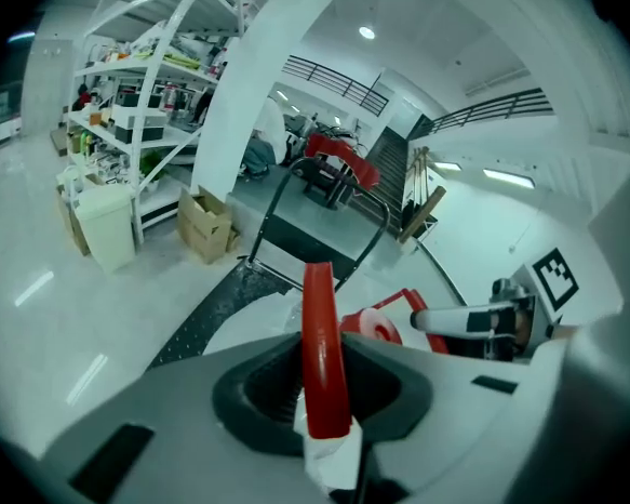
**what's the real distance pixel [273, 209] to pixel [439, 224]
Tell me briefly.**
453 cm or so.

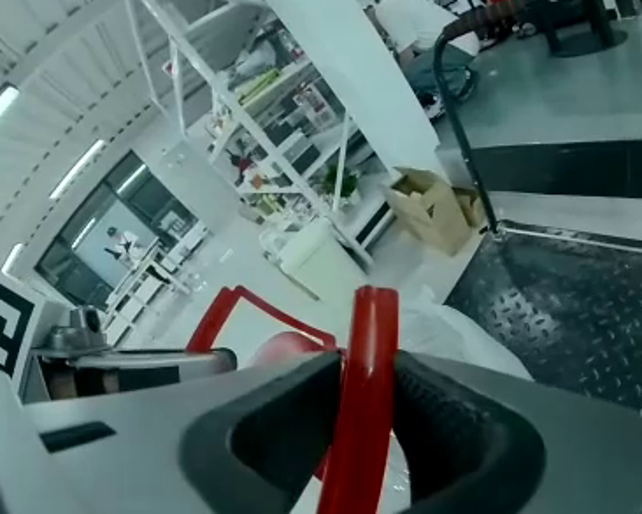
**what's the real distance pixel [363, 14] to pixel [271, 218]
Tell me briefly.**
214 cm or so.

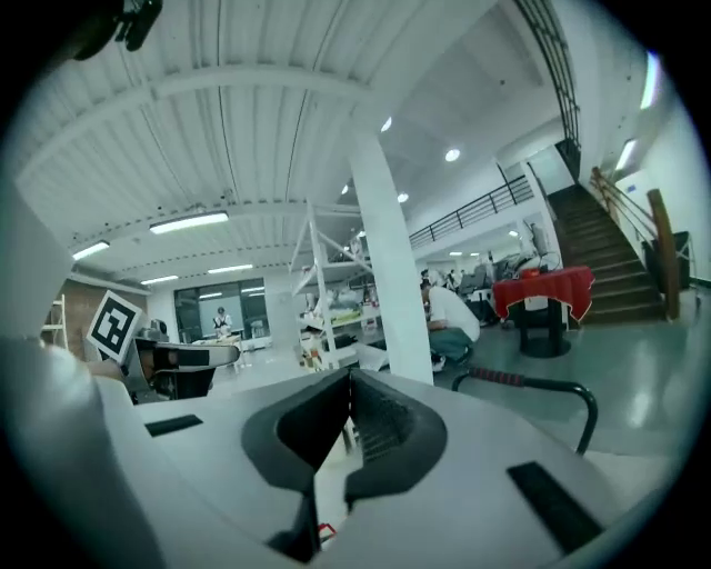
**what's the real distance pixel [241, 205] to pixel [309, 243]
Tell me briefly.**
154 cm or so.

